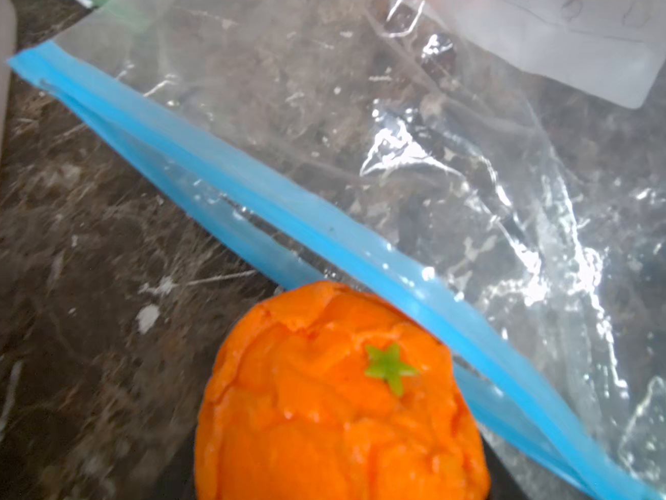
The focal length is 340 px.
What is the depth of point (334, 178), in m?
0.146
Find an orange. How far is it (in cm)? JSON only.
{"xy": [316, 447], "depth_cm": 5.8}
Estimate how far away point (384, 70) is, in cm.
15.9
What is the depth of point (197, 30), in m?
0.165
